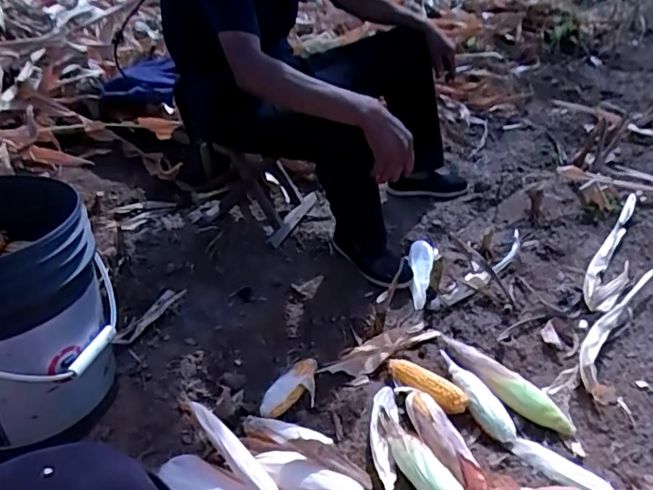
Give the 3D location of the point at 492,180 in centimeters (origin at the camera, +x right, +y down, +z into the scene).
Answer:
(53.3, -20.8, 177.1)

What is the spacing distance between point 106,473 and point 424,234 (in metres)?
1.267

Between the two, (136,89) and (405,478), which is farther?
(136,89)

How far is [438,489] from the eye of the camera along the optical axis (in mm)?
792

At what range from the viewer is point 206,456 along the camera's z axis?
0.920 m

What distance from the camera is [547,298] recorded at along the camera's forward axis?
4.260 feet

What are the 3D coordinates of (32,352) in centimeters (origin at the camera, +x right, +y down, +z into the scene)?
(-42.3, 15.5, 79.4)

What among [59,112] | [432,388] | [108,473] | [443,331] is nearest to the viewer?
[108,473]

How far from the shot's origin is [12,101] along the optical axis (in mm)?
1686

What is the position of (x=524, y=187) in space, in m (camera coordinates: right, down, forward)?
(0.624, -0.180, 1.737)

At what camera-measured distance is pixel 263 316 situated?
124.6 cm

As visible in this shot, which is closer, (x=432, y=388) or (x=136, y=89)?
(x=432, y=388)

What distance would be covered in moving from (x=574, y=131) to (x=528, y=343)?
130.1 centimetres

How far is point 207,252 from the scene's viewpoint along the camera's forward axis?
134.9 centimetres

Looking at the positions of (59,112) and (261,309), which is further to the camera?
(59,112)

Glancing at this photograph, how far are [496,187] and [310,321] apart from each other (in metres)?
0.850

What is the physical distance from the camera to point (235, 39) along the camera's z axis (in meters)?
1.021

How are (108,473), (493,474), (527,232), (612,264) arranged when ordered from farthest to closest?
(527,232) > (612,264) > (493,474) > (108,473)

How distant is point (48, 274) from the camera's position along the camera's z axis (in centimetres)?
76.2

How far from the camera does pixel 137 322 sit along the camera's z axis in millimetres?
1180

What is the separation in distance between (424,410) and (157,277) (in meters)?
0.734

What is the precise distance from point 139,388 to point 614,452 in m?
0.844

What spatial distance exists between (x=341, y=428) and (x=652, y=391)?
593mm
